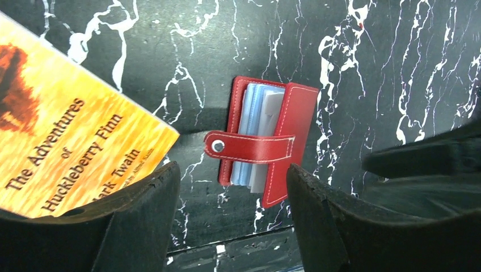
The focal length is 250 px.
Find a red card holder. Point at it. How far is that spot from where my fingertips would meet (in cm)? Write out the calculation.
Where the fingertips would meet: at (232, 167), depth ~ 14.9 cm
Red card holder: at (276, 150), depth ~ 19.1 cm
Ahead = object depth - fingertip depth = 19.1 - 14.9 = 4.2 cm
Right of the fingertips ~ 3.4 cm
Down from the fingertips ~ -0.8 cm
Straight-line distance = sqrt(ahead**2 + right**2 + down**2) = sqrt(4.2**2 + 3.4**2 + (-0.8)**2) = 5.5 cm
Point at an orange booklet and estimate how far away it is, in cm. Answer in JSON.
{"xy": [85, 143], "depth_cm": 16.7}
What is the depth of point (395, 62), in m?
0.291
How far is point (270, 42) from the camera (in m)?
0.222
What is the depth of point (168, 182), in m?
0.123
